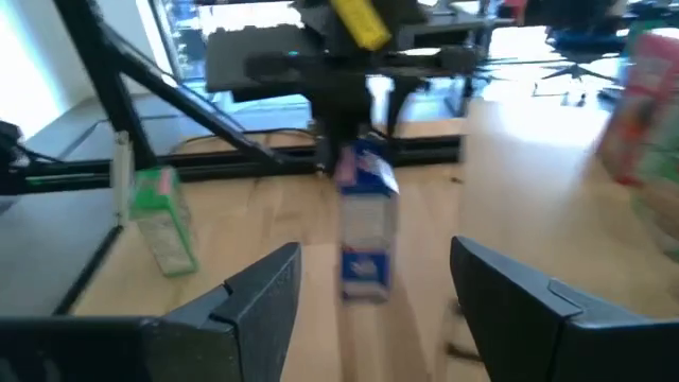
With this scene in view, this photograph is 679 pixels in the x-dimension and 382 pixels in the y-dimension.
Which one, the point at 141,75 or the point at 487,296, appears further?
the point at 141,75

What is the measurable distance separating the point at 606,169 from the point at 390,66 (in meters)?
0.255

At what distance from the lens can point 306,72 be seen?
0.273 metres

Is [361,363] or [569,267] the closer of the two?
[569,267]

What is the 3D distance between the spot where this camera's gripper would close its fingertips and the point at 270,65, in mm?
206

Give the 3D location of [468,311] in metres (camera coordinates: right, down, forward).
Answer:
(0.033, 0.032, 0.093)

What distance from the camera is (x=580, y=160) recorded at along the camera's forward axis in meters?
0.368

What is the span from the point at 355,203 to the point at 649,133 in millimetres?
270

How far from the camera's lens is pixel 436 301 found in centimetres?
40.2

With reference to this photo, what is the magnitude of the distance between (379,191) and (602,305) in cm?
19.0

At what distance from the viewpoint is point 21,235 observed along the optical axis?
517 mm

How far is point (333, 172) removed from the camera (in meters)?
0.620

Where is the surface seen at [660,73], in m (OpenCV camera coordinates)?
(0.262, -0.099, 0.285)

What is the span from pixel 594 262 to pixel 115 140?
643 millimetres

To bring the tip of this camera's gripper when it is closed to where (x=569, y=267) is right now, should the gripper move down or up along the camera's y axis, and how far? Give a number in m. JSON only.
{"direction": "down", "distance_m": 0.037}

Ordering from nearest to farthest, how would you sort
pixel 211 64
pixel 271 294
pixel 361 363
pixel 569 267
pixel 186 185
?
pixel 271 294
pixel 569 267
pixel 361 363
pixel 186 185
pixel 211 64

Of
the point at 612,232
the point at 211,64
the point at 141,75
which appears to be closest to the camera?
the point at 612,232

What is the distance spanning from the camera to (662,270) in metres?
0.247

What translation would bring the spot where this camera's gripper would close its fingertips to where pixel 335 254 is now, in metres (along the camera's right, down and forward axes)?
(-0.024, 0.065, 0.359)

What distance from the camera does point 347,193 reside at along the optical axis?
25.5 centimetres

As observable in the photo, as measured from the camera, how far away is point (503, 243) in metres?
0.275

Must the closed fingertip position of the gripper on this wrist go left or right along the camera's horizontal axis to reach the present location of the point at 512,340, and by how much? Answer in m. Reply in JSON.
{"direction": "right", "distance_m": 0.025}

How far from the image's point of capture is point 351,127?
1.923 ft

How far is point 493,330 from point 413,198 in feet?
1.586

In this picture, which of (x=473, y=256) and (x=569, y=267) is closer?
(x=473, y=256)

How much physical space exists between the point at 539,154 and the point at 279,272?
0.385m

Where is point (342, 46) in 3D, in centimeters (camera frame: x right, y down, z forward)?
(-0.3, -11.3, 26.5)
